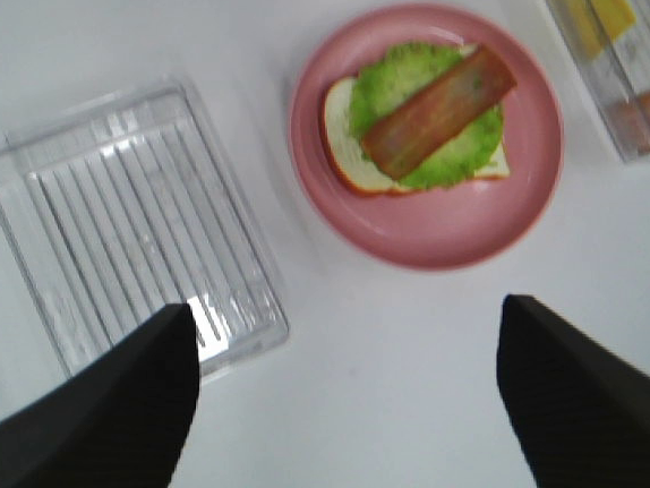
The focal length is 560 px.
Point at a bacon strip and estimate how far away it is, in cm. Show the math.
Location: (398, 143)
Opposite edges: (375, 161), (501, 61)
Size in pixels = sqrt((501 - 375)**2 + (161 - 61)**2) = 161 px
Actual size ~ 12.3 cm
Depth = focal length * actual size / size in pixels = 560 * 12.3 / 161 = 42.8 cm
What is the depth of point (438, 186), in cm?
41.5
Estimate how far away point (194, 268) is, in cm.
40.5
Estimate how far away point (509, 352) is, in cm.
11.4
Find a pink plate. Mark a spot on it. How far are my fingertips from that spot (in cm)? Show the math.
Where the fingertips would meet: pixel (344, 338), depth ~ 12.1 cm
Pink plate: pixel (455, 227), depth ~ 43.3 cm
Ahead = object depth - fingertip depth = 43.3 - 12.1 = 31.2 cm
Right of the fingertips ~ 8.6 cm
Down from the fingertips ~ -0.4 cm
Distance = sqrt(ahead**2 + right**2 + down**2) = sqrt(31.2**2 + 8.6**2 + (-0.4)**2) = 32.4 cm
